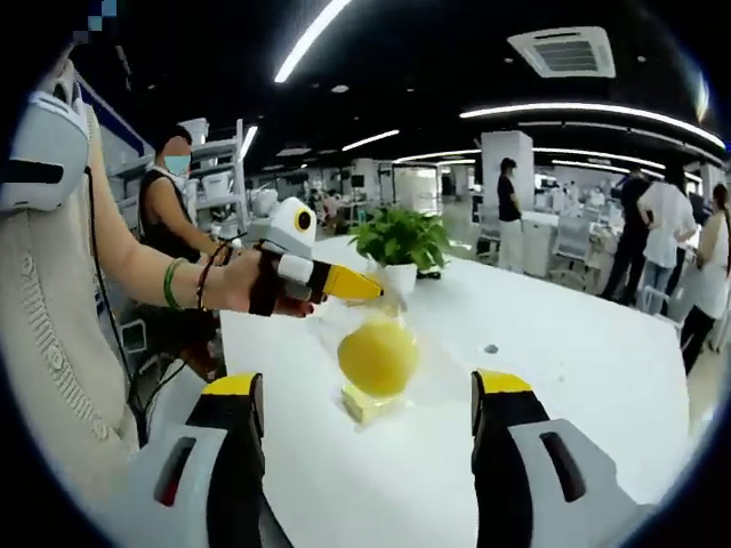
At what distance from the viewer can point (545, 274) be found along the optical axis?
8.484 ft

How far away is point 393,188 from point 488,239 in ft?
11.030

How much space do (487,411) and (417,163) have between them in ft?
20.641

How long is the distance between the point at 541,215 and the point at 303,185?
211.31 inches

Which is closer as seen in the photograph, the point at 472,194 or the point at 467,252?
the point at 467,252

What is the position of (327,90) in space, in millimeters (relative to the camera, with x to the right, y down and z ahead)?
(-590, -2641, 2796)

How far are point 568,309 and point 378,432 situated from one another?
0.762 m

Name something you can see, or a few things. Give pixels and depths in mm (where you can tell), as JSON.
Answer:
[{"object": "potted plant", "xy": [400, 240], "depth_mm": 819}, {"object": "yellow silicone sample", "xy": [378, 355], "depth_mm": 201}, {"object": "white table", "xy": [570, 377]}]

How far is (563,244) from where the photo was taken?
228.7 cm

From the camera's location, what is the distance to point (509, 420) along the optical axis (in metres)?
0.060

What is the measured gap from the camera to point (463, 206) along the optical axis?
195.62 inches

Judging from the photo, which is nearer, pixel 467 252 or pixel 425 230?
pixel 425 230

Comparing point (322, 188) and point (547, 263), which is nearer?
point (547, 263)

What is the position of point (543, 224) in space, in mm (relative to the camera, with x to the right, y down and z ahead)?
(2225, -579, 2423)

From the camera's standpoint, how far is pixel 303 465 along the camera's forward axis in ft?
0.991

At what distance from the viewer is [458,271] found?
1.104m

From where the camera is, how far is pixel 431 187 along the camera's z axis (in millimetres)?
5691

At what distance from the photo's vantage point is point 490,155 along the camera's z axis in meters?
4.592
